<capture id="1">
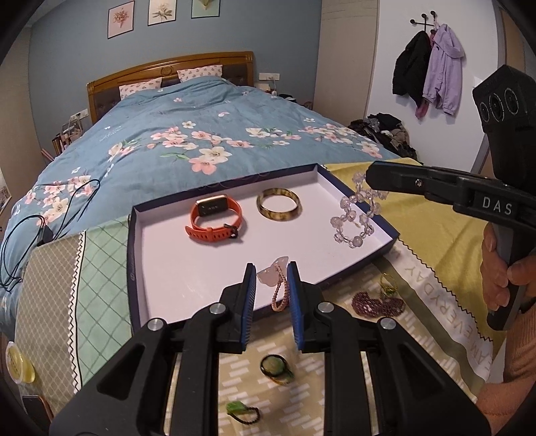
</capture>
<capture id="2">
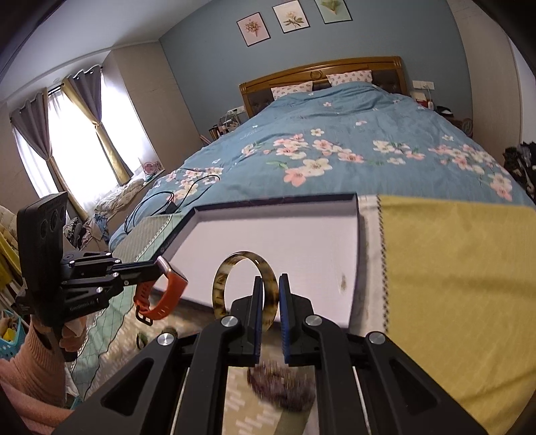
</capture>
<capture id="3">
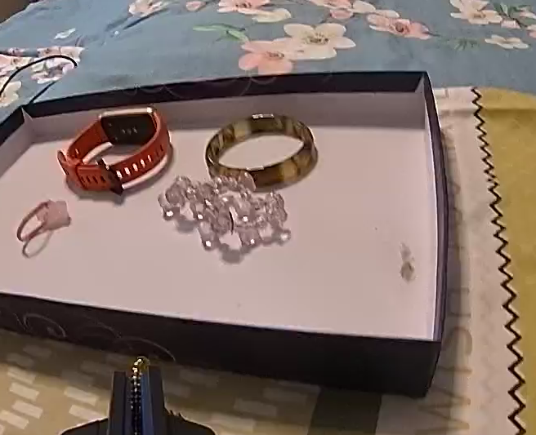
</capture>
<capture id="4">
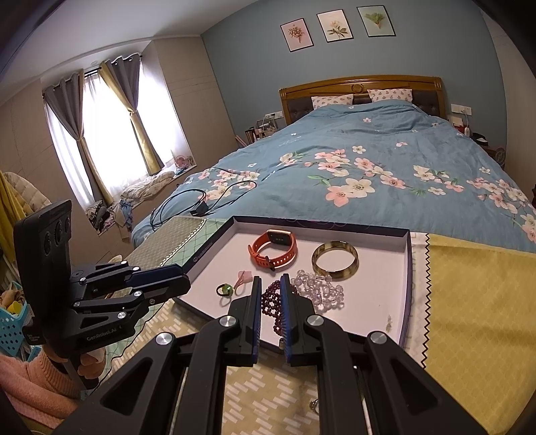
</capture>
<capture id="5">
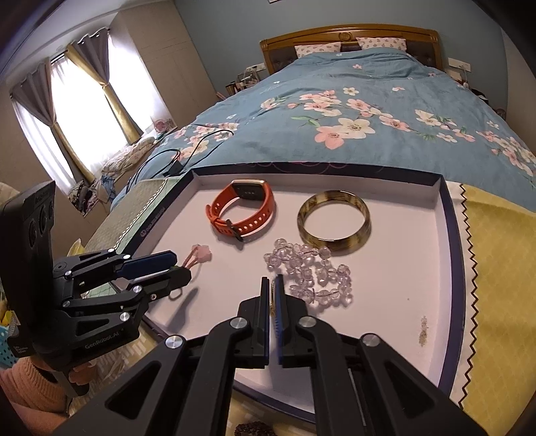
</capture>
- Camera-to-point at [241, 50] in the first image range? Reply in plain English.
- Estimated at 167.0cm.
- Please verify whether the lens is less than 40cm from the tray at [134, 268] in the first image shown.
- yes
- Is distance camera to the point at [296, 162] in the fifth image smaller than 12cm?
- no
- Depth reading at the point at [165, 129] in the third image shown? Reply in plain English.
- Looks like 29.7cm.
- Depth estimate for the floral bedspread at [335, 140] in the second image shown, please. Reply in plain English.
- It's roughly 72.6cm from the lens.
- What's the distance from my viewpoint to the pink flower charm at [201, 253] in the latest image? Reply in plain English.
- It's roughly 18.3cm from the lens.
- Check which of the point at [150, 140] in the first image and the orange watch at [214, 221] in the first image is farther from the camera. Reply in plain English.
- It would be the point at [150, 140] in the first image.
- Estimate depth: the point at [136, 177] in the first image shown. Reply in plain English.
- The point at [136, 177] in the first image shown sits about 42.6cm away.
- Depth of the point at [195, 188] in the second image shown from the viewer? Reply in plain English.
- 85.5cm, roughly.
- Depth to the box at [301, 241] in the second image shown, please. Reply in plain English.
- Maybe 26.5cm.
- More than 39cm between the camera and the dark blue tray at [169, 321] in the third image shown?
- no
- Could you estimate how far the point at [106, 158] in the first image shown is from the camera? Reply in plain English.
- About 58.9cm from the camera.
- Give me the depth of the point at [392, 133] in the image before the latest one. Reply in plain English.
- I'd estimate 98.3cm.
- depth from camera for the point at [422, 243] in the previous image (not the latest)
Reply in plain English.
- Approximately 22.4cm.
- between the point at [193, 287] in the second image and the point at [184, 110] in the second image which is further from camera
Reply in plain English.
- The point at [184, 110] in the second image is further.
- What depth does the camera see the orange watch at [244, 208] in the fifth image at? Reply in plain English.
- The depth is 21.6cm.
